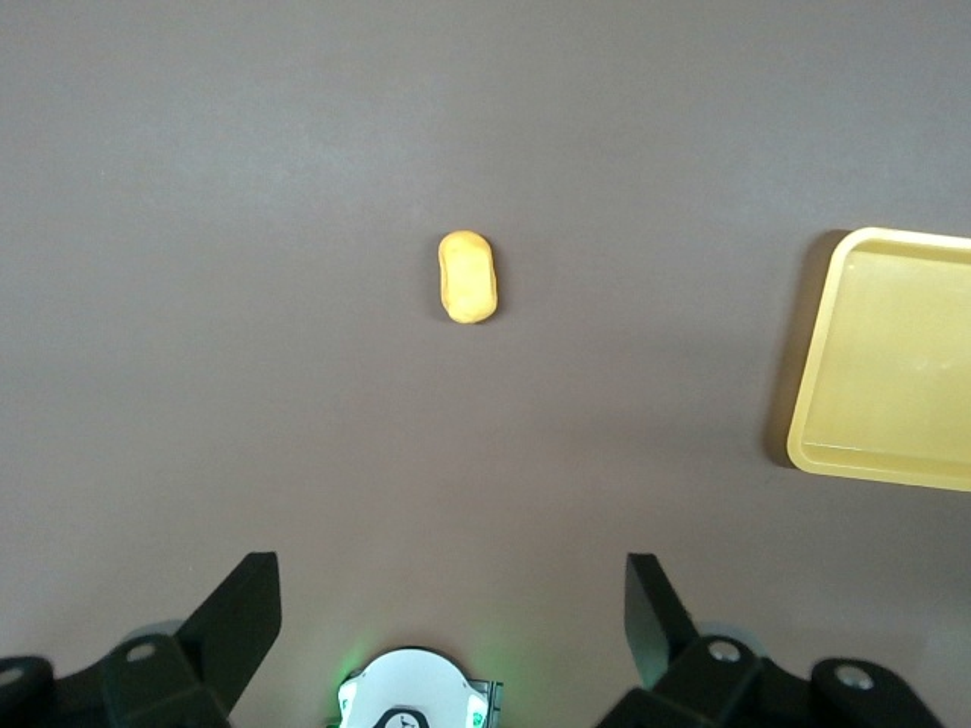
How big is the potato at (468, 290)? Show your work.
Physical span ≈ 9.4 cm
Opposite edges: (465, 230), (471, 324)
Apparent span = √((471 − 465)² + (324 − 230)²) = 94 px
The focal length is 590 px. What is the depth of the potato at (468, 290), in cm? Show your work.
Distance = focal length × physical span ÷ apparent span = 590 × 9.4 ÷ 94 = 59.0 cm
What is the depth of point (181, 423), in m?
0.678
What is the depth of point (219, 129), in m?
0.602
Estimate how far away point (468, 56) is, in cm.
57.8
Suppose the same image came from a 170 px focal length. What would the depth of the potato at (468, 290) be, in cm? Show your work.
Distance = focal length × physical span ÷ apparent span = 170 × 9.4 ÷ 94 = 17.0 cm
